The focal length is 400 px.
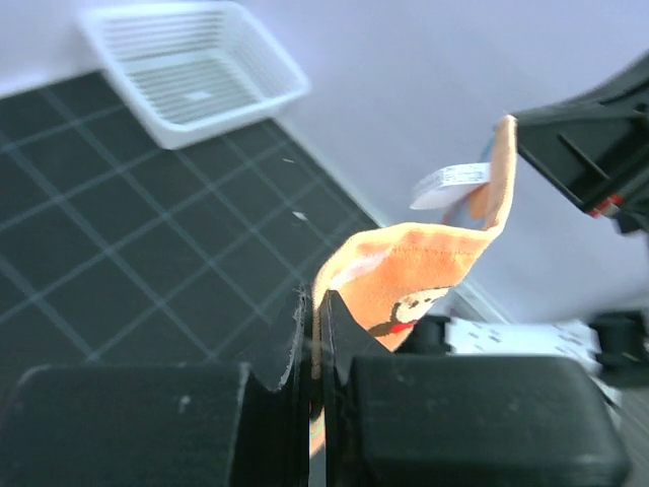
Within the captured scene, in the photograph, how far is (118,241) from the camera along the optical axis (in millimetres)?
597

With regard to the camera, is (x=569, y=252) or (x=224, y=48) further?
(x=224, y=48)

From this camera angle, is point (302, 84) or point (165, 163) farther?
point (302, 84)

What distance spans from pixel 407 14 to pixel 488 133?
25.1 centimetres

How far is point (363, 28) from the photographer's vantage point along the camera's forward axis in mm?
733

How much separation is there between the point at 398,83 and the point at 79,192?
22.96 inches

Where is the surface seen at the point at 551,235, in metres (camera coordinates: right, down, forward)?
(0.433, -0.019, 0.759)

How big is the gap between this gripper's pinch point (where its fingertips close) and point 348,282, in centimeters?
1.4

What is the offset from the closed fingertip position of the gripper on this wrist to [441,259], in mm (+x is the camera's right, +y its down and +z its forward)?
(49, -13, 7)

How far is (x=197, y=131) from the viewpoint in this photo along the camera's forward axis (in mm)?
678

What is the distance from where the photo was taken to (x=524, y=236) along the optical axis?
0.790m

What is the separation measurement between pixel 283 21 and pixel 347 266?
0.812 meters

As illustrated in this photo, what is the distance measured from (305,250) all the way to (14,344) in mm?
453

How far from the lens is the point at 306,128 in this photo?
925 mm

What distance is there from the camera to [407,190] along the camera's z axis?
88.2cm

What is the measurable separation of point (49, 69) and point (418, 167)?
693mm

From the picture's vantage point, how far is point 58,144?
24.46 inches

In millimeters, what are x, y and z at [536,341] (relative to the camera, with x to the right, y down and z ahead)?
(292, 132, 546)

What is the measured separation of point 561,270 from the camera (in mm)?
785

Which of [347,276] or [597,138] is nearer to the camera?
[347,276]

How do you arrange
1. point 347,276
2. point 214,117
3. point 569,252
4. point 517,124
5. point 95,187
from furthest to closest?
point 569,252 > point 214,117 > point 95,187 > point 517,124 > point 347,276

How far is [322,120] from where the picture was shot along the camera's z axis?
0.889 meters

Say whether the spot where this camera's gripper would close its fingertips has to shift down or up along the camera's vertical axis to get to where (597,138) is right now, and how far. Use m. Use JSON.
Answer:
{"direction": "up", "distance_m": 0.086}

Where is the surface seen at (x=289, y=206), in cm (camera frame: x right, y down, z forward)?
(-7.1, -7.7, 78.5)

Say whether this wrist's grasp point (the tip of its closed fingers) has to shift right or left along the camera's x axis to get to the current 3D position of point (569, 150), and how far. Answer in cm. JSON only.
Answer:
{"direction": "right", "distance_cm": 16.1}

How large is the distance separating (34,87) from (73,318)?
1.323 feet

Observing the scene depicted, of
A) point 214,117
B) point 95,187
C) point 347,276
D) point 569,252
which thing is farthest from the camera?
point 569,252
